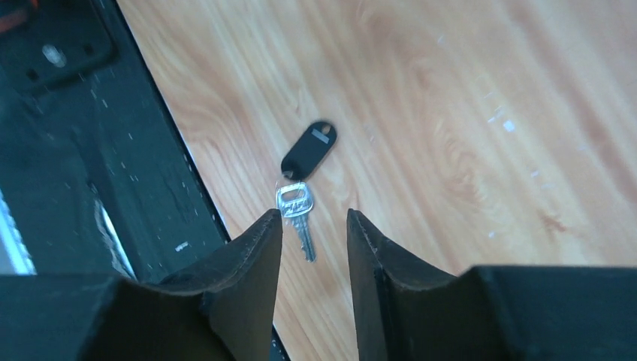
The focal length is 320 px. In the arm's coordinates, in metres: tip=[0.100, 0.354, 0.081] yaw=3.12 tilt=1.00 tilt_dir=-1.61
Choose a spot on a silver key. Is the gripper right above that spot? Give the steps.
Silver key: pixel (298, 211)
Going straight down, the gripper lands at: (304, 217)
Gap right in the picture ≈ -0.004 m
Gap up in the picture ≈ 0.004 m
Picture right, in the arm's axes = (cos(yaw), sin(yaw)) = (cos(3.12), sin(3.12)) = (-1.000, 0.022)
Picture up, in the arm's axes = (-sin(yaw), cos(yaw)) = (-0.022, -1.000)
Move = gap right × picture right + gap up × picture up = -0.004 × (-1.000, 0.022) + 0.004 × (-0.022, -1.000) = (0.004, -0.004) m
Target = tip + move = (0.100, 0.354) + (0.004, -0.004) = (0.104, 0.350) m
Distance to move = √(0.004² + (-0.004)²) = 0.006 m
Lined up (within 0.02 m)? 0.006 < 0.02, so yes
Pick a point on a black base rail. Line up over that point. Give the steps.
Black base rail: pixel (68, 150)
Going straight down, the gripper lands at: (304, 217)
Gap right in the picture ≈ -0.159 m
Gap up in the picture ≈ 0.045 m
Picture right, in the arm's axes = (cos(yaw), sin(yaw)) = (cos(3.12), sin(3.12)) = (-1.000, 0.022)
Picture up, in the arm's axes = (-sin(yaw), cos(yaw)) = (-0.022, -1.000)
Move = gap right × picture right + gap up × picture up = -0.159 × (-1.000, 0.022) + 0.045 × (-0.022, -1.000) = (0.158, -0.048) m
Target = tip + move = (0.100, 0.354) + (0.158, -0.048) = (0.258, 0.306) m
Distance to move = √(0.158² + (-0.048)²) = 0.165 m
Lined up to begin with (within 0.02 m)? 0.165 ≥ 0.02, so no
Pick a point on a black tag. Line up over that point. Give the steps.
Black tag: pixel (309, 149)
Going straight down, the gripper lands at: (304, 217)
Gap right in the picture ≈ 0.004 m
Gap up in the picture ≈ 0.047 m
Picture right, in the arm's axes = (cos(yaw), sin(yaw)) = (cos(3.12), sin(3.12)) = (-1.000, 0.022)
Picture up, in the arm's axes = (-sin(yaw), cos(yaw)) = (-0.022, -1.000)
Move = gap right × picture right + gap up × picture up = 0.004 × (-1.000, 0.022) + 0.047 × (-0.022, -1.000) = (-0.005, -0.047) m
Target = tip + move = (0.100, 0.354) + (-0.005, -0.047) = (0.095, 0.307) m
Distance to move = √((-0.005)² + (-0.047)²) = 0.047 m
Lined up to begin with (within 0.02 m)? 0.047 ≥ 0.02, so no
